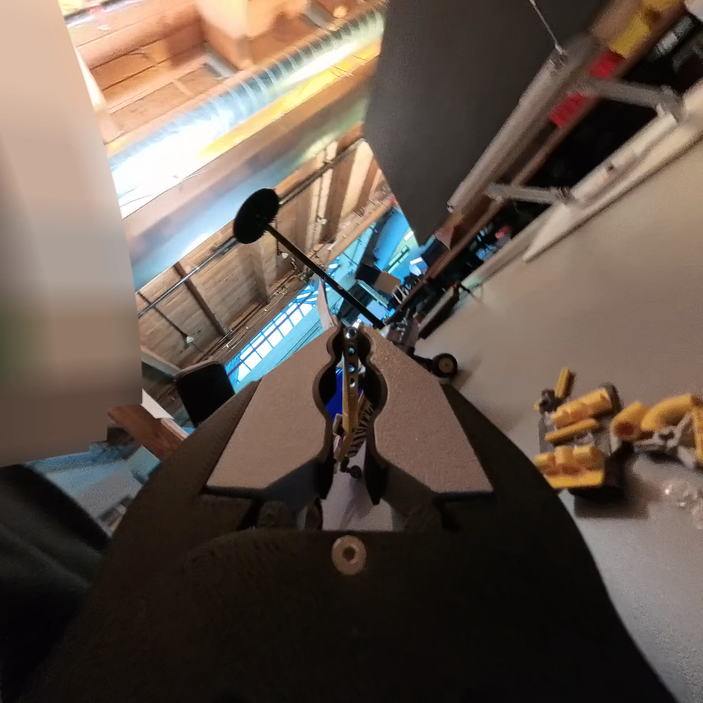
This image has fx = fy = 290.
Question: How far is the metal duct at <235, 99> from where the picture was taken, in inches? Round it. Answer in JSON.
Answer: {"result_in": 84}

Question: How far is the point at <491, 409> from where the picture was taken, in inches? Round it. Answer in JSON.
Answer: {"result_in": 9}

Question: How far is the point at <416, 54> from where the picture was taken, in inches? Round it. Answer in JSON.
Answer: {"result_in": 16}

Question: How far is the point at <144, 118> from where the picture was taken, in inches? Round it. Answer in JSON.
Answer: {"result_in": 93}

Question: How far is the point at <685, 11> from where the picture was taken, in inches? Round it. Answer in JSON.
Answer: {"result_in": 37}

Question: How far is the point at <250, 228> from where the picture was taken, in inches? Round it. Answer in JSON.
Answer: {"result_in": 78}

